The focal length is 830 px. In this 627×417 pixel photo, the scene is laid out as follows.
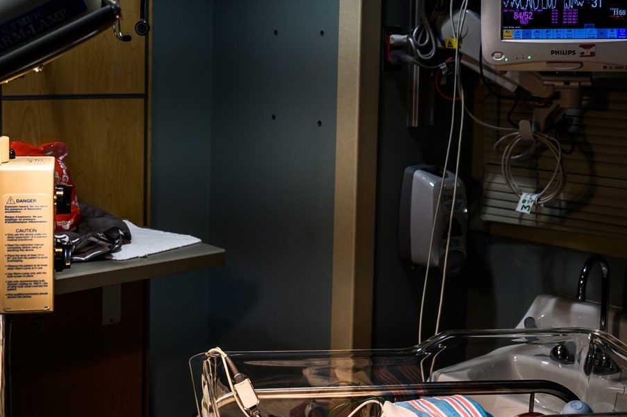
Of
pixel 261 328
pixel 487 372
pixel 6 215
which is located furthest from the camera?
pixel 261 328

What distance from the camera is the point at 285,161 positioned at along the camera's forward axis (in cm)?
266

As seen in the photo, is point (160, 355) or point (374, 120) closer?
point (374, 120)

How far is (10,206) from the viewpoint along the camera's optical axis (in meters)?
1.30

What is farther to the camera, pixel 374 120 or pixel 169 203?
pixel 169 203

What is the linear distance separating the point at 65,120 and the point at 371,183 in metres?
0.98

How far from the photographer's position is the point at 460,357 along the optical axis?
218 centimetres

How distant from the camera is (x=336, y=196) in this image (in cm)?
248

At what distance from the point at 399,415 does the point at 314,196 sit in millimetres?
1019

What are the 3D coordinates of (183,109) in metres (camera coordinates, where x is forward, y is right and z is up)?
(2.89, -0.46, 0.35)

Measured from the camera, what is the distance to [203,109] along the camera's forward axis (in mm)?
2940

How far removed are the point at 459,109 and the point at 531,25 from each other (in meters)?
0.58

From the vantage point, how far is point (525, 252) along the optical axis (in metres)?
2.68

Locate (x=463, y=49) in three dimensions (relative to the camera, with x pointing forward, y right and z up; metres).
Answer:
(2.37, 0.43, 0.46)

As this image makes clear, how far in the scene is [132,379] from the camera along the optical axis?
2.58 meters

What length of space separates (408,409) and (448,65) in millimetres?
1148

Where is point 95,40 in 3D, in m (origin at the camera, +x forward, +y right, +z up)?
(2.61, -0.70, 0.54)

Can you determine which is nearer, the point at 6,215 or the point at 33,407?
the point at 6,215

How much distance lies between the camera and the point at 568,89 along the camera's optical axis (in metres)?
2.25

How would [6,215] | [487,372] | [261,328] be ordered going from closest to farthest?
1. [6,215]
2. [487,372]
3. [261,328]

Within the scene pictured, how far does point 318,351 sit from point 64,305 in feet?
2.71

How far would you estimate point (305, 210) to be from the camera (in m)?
2.61

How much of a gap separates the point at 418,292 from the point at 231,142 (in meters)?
0.82
